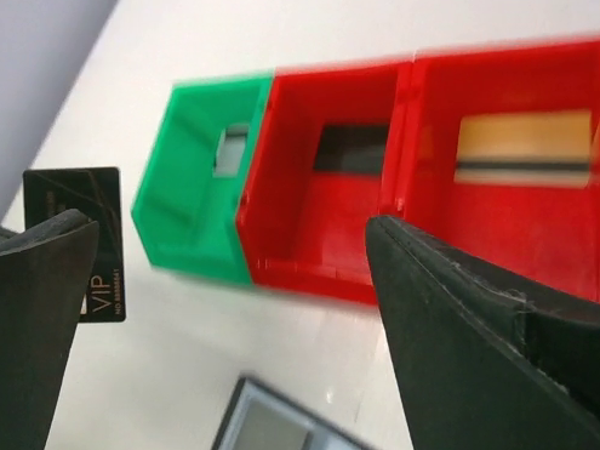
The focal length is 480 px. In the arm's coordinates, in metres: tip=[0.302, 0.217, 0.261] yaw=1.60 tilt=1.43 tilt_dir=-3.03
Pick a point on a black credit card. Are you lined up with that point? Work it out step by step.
Black credit card: at (104, 198)
Where the gripper would land if lowered straight down: (425, 347)
Gap right in the image ≈ -0.106 m
Gap up in the image ≈ 0.055 m
Image right, in the arm's axes = (cos(yaw), sin(yaw)) = (cos(1.60), sin(1.60)) = (-0.029, 1.000)
Image up, in the arm's axes = (-sin(yaw), cos(yaw)) = (-1.000, -0.029)
Move = gap right × image right + gap up × image up = -0.106 × (-0.029, 1.000) + 0.055 × (-1.000, -0.029) = (-0.052, -0.108) m
New position = tip + move = (0.302, 0.217) + (-0.052, -0.108) = (0.250, 0.109) m
Distance to move = √((-0.052)² + (-0.108)²) = 0.120 m
Lined up (within 0.02 m)? 0.120 ≥ 0.02, so no
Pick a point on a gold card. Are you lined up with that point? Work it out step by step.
Gold card: at (524, 147)
Where the gripper would land if lowered straight down: (425, 347)
Gap right in the image ≈ 0.097 m
Gap up in the image ≈ 0.126 m
Image right, in the arm's axes = (cos(yaw), sin(yaw)) = (cos(1.60), sin(1.60)) = (-0.029, 1.000)
Image up, in the arm's axes = (-sin(yaw), cos(yaw)) = (-1.000, -0.029)
Move = gap right × image right + gap up × image up = 0.097 × (-0.029, 1.000) + 0.126 × (-1.000, -0.029) = (-0.129, 0.093) m
New position = tip + move = (0.302, 0.217) + (-0.129, 0.093) = (0.173, 0.310) m
Distance to move = √((-0.129)² + 0.093²) = 0.159 m
Lined up (within 0.02 m)? 0.159 ≥ 0.02, so no
